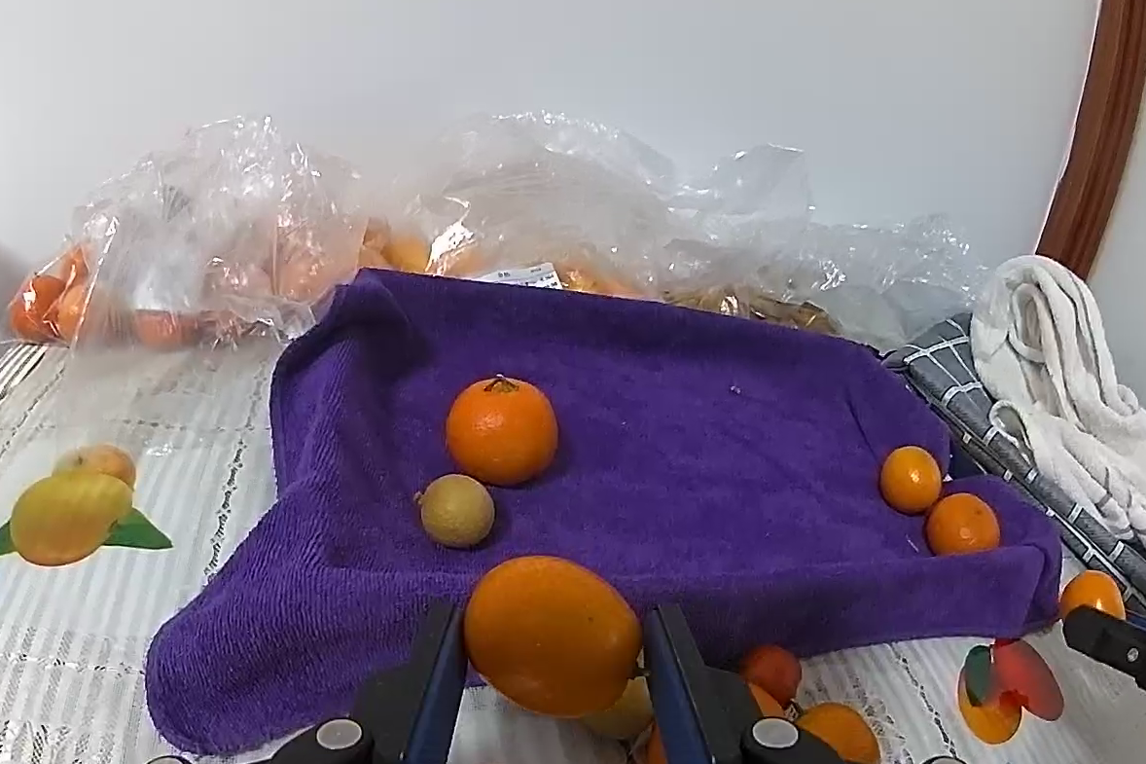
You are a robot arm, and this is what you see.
**Please say whether the orange fruit at 553,636 is narrow enough for gripper fingers that open to 2 cm.**
No

**Pretend the robot grabs the tangerine and brings it to the purple towel at 692,417. Does the gripper carry it left or right in the frame?**
right

**If the small brownish-green fruit at 455,509 is the reference, is the purple towel at 692,417 farther from the camera or closer?**
farther

**Which horizontal direction in the frame leads the purple towel at 692,417 to the small brownish-green fruit at 455,509?**
left

**Looking at the gripper camera image, is the small brownish-green fruit at 455,509 narrower than 4.5 cm?**
Yes

